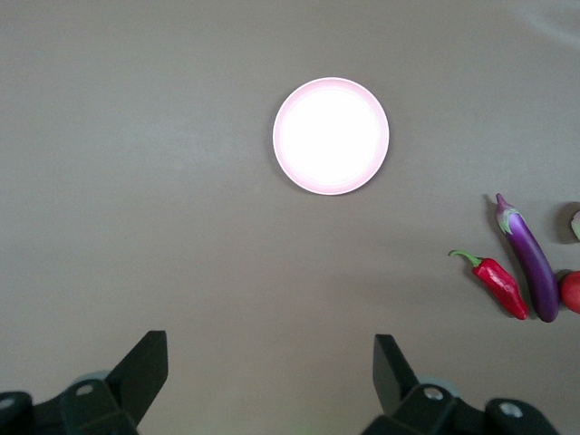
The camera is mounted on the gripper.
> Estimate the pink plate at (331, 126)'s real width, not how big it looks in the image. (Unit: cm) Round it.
20 cm
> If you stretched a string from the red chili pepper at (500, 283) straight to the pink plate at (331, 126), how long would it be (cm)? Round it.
40 cm
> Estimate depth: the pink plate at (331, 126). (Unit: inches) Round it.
24 in
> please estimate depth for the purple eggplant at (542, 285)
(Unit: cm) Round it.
61 cm
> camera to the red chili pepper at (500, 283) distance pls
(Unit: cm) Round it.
61 cm
